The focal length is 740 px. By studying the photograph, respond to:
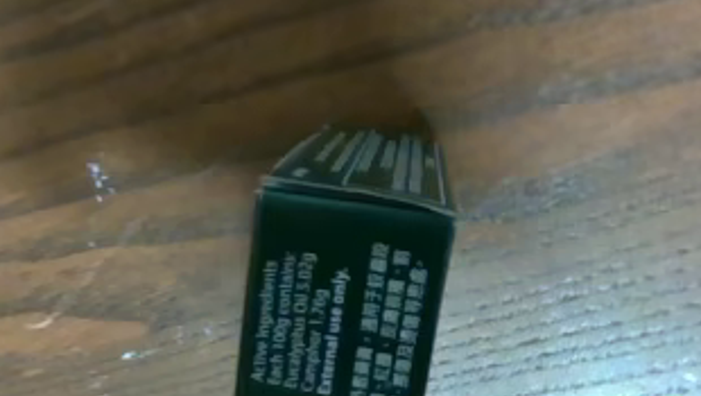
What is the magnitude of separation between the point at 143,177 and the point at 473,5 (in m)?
0.07

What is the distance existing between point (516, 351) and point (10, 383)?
0.11m

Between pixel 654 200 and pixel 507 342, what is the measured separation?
0.04m

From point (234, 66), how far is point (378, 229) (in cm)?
7.4

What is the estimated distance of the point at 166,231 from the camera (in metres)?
0.15

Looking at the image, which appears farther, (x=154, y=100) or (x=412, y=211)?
(x=154, y=100)

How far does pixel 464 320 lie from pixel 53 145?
3.70 inches

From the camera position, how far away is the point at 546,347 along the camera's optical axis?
0.500 feet

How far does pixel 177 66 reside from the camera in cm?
14.8

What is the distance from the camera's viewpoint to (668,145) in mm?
144

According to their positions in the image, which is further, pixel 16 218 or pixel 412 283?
pixel 16 218

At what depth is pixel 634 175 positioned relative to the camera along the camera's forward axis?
0.478 ft

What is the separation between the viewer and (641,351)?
15.1 centimetres

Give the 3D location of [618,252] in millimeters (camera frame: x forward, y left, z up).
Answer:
(148, -51, -11)

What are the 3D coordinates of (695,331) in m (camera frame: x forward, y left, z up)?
(0.150, -0.066, -0.026)

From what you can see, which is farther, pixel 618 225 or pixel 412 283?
pixel 618 225

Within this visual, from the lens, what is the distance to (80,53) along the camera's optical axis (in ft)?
0.49

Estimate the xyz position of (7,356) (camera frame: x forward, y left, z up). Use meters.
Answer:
(0.162, 0.080, -0.037)

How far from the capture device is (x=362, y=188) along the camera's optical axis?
0.09 meters

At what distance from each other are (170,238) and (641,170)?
94mm

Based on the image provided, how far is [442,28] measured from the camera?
5.64 inches
